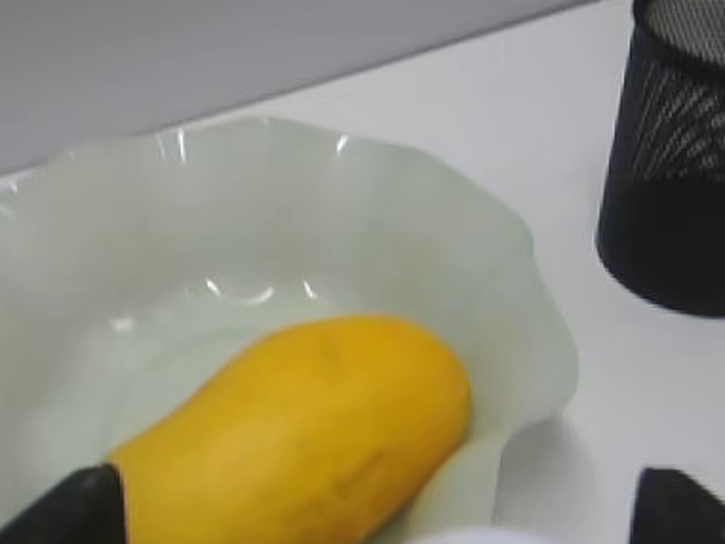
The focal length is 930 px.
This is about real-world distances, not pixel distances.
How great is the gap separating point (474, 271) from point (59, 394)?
14.9 centimetres

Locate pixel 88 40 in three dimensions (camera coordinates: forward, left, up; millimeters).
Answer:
(417, 122, 103)

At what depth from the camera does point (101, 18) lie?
16.33 inches

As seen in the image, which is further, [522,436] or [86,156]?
[86,156]

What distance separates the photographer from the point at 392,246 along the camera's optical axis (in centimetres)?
34.2

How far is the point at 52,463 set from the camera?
0.305 metres

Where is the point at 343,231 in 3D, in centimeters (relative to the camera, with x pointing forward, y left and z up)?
(35.3, 0.7, 1.5)

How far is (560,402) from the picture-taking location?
0.844 feet

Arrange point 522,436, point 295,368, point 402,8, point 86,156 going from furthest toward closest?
point 402,8
point 86,156
point 522,436
point 295,368

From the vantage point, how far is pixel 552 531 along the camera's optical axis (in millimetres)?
284

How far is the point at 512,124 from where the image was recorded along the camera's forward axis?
0.448 meters

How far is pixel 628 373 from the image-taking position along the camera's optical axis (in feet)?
1.084

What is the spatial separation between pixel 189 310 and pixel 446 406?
0.423 feet

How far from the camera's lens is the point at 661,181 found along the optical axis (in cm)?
32.8

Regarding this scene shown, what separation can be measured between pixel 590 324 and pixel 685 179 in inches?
2.49

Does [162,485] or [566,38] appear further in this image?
[566,38]

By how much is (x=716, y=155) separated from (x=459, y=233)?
8.7 cm

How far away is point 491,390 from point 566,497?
0.045 meters

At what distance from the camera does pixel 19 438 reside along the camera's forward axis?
0.999 ft

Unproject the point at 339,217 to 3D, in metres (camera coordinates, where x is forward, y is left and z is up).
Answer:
(0.353, 0.009, 0.021)

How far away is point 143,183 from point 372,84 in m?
0.167

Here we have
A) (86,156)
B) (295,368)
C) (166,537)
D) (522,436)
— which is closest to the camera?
(166,537)

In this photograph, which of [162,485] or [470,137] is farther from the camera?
[470,137]
